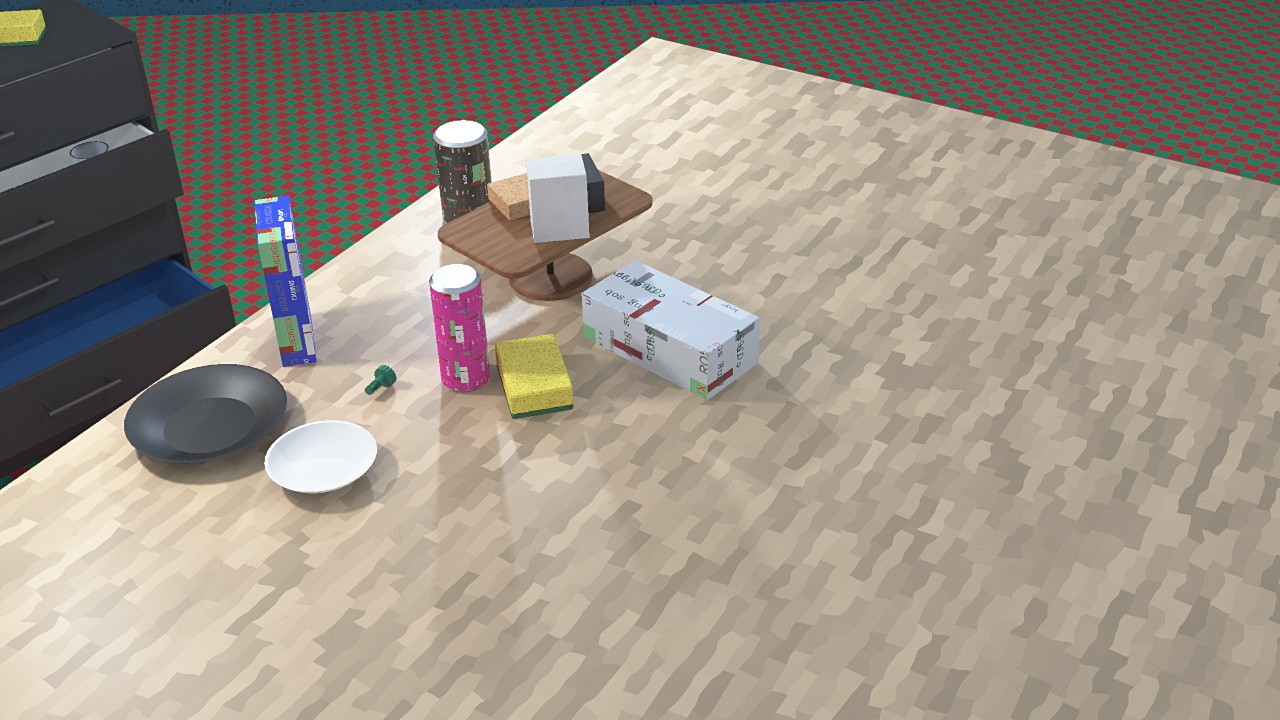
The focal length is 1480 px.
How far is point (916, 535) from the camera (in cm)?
139.1
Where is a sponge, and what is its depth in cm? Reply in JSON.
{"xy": [534, 376], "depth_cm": 155.4}
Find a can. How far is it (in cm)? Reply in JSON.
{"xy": [462, 167], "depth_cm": 180.1}
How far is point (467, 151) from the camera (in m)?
1.79
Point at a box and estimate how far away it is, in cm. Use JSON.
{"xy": [285, 280], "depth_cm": 156.6}
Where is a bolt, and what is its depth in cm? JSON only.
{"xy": [381, 379], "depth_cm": 158.0}
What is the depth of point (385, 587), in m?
1.35
